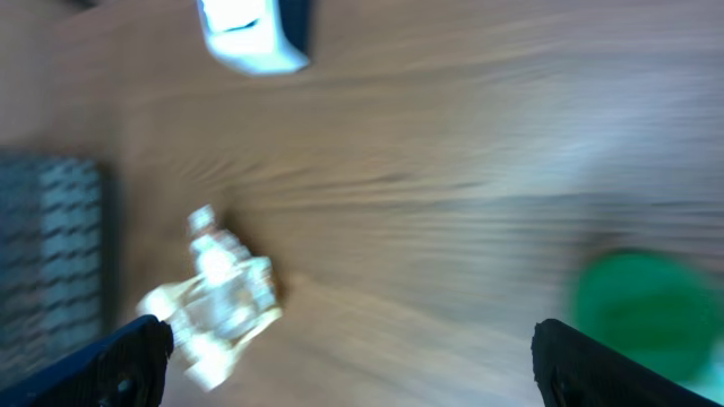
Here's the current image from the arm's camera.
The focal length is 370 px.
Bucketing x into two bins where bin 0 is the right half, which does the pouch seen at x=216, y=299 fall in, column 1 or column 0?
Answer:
Column 1
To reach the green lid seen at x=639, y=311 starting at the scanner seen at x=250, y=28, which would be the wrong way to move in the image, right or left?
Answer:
Left
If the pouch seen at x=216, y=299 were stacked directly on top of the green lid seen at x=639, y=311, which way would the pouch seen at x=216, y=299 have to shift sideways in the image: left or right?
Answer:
Right
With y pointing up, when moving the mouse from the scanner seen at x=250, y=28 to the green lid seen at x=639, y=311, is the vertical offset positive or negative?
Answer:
Negative
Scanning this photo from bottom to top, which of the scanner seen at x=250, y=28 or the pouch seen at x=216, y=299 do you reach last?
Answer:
The scanner
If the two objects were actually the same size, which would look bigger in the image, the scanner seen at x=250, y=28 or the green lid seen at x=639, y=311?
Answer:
The green lid
